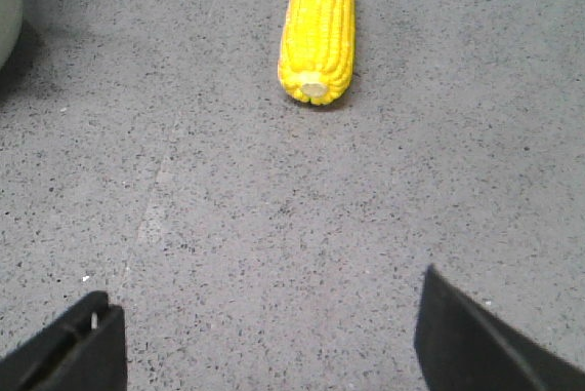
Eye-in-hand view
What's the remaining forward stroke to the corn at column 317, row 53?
Estimated 0.245 m.
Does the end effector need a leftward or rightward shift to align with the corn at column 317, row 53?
Right!
